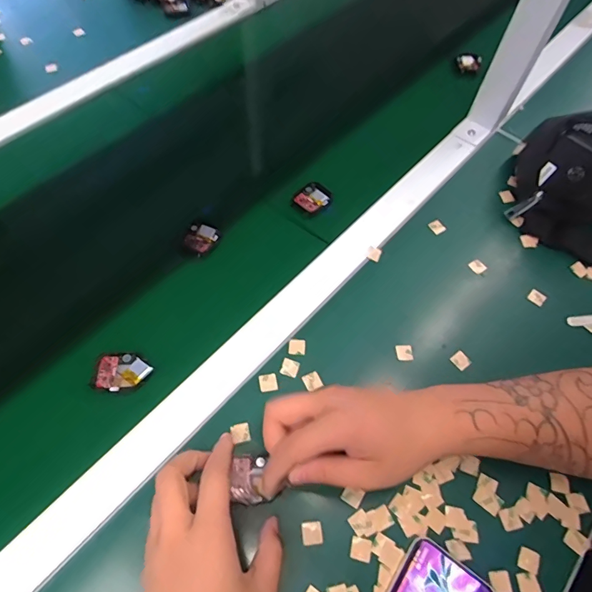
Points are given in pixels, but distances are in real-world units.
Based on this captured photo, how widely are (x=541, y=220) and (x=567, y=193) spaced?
0.039 m

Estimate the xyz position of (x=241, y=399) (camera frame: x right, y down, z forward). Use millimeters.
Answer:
(-49, 94, 388)

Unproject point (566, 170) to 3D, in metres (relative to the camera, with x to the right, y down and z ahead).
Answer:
(0.301, -0.140, 0.474)

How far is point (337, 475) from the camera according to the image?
1.010 ft

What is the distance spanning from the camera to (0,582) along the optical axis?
2.175 ft

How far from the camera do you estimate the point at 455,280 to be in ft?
1.567

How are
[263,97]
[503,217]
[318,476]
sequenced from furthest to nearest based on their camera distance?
1. [263,97]
2. [503,217]
3. [318,476]

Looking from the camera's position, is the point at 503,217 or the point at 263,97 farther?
the point at 263,97

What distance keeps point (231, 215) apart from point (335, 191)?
0.757 ft

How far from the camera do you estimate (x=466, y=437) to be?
317 mm

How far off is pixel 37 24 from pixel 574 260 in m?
0.850

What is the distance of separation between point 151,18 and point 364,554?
0.795 meters

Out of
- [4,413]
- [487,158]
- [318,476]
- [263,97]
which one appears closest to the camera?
[318,476]

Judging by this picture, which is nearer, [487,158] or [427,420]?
[427,420]

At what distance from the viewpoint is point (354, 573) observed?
1.075 feet

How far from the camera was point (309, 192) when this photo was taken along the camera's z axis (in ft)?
1.676

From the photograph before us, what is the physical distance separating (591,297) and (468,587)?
0.329 m

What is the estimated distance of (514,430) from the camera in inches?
12.74

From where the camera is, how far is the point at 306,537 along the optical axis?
33.7cm

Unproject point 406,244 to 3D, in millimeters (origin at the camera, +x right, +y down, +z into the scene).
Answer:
(127, -59, 487)

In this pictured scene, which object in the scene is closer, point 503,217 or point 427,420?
point 427,420

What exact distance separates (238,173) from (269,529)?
2.525ft

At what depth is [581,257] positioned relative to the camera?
1.598ft
